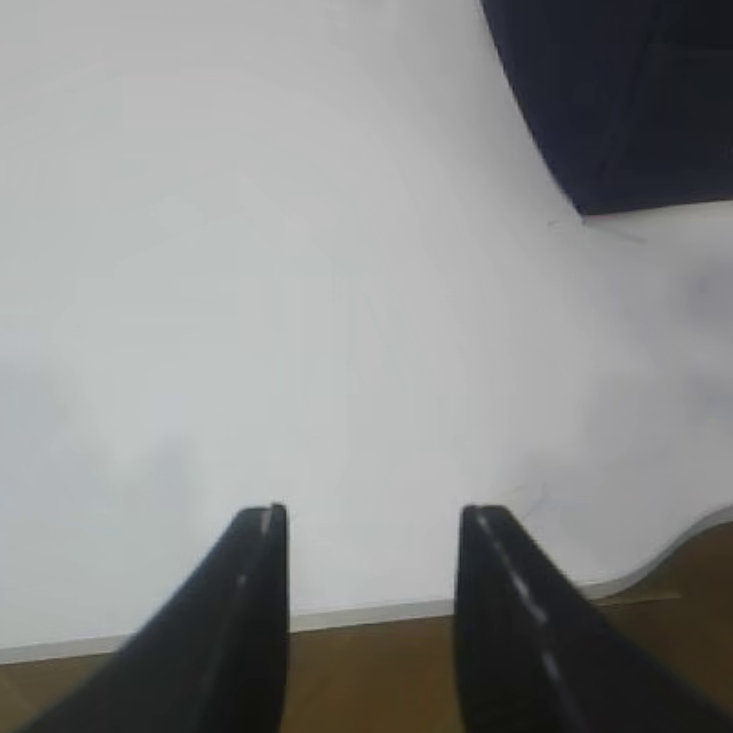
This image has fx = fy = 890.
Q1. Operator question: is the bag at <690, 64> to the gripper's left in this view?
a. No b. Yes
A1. a.

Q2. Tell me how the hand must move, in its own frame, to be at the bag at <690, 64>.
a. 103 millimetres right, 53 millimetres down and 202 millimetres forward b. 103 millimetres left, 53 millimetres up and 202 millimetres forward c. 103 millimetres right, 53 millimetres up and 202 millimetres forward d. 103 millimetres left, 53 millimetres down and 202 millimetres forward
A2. c.

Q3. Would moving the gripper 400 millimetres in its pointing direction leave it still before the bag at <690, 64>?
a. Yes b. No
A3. b.

